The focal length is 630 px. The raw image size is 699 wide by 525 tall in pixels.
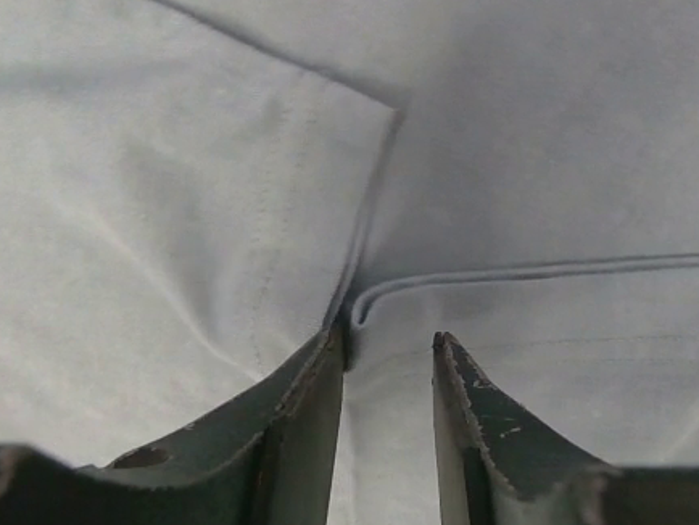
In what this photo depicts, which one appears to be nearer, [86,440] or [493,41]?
[493,41]

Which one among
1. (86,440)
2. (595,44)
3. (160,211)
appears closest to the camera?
(595,44)

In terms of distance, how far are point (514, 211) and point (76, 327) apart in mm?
118

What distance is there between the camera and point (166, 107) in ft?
0.49

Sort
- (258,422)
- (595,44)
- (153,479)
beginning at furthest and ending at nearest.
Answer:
(595,44) → (258,422) → (153,479)

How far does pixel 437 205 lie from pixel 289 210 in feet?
0.12

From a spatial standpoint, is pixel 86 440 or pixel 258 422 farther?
pixel 86 440

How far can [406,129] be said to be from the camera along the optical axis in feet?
0.49

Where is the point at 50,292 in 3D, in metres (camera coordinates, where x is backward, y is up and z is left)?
(-0.171, -0.008, 0.077)

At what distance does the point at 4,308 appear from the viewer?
0.17 meters

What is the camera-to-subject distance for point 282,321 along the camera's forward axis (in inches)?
6.52

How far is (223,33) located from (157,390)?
0.312 ft

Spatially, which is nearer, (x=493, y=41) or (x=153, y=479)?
(x=153, y=479)

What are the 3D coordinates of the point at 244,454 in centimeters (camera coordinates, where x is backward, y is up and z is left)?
(-7.7, -2.3, 1.3)

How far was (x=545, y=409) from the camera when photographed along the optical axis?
0.561ft

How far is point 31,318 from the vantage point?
17.4cm

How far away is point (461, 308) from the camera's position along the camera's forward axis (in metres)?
0.16

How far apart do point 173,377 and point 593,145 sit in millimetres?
125

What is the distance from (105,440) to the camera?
18.4 centimetres

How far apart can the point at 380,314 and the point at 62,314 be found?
84mm

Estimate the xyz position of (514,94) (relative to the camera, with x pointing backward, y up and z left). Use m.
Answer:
(-0.144, 0.039, -0.039)

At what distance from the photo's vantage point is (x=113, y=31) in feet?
0.48

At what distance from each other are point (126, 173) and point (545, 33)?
10.4cm
